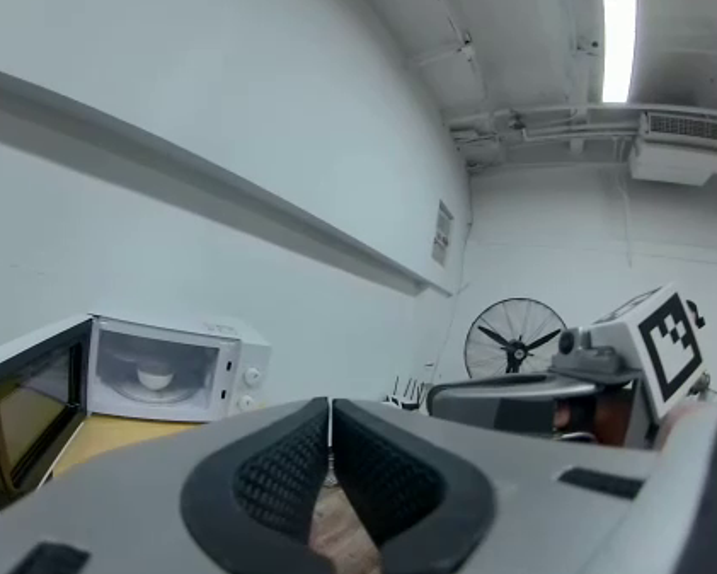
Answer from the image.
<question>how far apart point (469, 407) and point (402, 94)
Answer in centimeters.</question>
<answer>227.2 centimeters</answer>
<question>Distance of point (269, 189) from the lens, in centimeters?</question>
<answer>96.1 centimeters</answer>
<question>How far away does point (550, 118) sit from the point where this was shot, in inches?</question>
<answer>80.4 inches</answer>
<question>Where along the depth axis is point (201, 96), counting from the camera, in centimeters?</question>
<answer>67.1 centimeters</answer>
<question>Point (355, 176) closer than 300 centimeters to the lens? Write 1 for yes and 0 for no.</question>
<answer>1</answer>
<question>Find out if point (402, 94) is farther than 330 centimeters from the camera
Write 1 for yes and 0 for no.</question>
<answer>0</answer>
